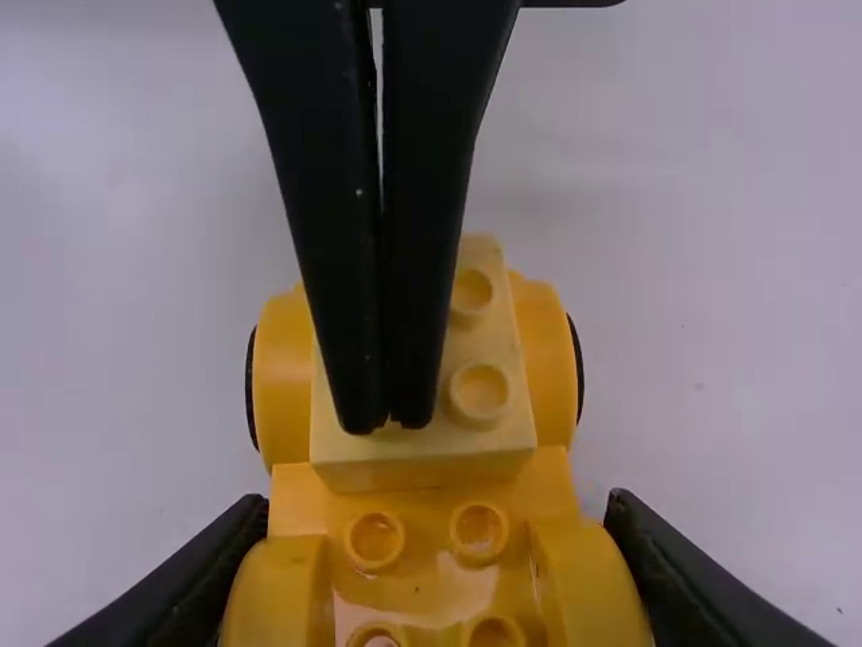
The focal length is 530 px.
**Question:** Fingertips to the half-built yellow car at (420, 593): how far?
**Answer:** My estimate: 17 mm.

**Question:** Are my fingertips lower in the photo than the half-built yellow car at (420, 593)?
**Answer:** No.

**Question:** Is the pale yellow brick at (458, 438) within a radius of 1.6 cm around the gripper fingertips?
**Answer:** No

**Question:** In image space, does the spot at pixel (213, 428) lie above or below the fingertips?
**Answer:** The spot at pixel (213, 428) appears above the fingertips in the photo.

